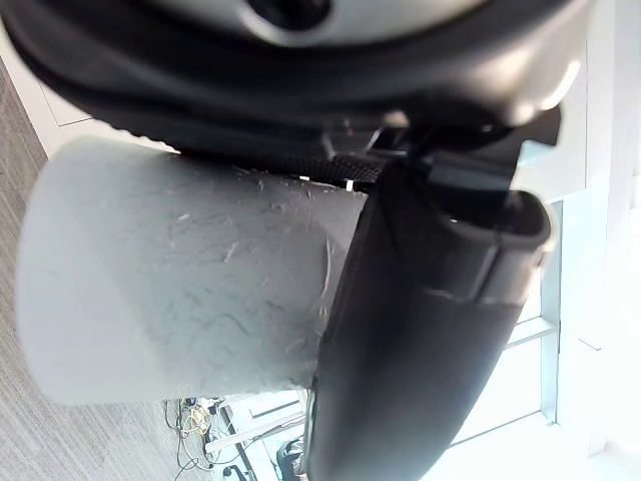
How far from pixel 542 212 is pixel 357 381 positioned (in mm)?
52

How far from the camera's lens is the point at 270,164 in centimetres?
8.6

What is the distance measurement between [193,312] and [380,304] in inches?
1.96

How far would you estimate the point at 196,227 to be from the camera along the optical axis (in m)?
0.081

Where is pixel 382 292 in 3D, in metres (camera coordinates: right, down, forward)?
(0.010, 0.008, 0.064)

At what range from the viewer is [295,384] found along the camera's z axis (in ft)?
0.284

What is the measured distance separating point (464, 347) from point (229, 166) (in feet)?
0.245

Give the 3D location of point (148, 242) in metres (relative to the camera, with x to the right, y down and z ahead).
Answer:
(-0.048, -0.003, 0.078)

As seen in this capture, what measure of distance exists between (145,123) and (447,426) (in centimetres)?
8.8

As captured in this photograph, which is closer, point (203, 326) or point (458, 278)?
point (458, 278)

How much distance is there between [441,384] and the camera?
2.56 inches

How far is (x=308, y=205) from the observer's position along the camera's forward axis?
8.9 centimetres

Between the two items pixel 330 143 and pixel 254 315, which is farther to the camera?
pixel 254 315

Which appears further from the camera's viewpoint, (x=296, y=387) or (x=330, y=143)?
(x=296, y=387)

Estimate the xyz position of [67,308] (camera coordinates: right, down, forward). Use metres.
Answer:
(-0.064, 0.013, 0.072)

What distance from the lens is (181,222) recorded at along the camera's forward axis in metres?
0.080

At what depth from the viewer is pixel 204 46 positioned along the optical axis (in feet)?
0.138

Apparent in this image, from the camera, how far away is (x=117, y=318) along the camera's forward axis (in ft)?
0.245

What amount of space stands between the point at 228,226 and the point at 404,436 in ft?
0.221

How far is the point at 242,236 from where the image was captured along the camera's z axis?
0.273 ft

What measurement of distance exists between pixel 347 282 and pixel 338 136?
0.033 metres
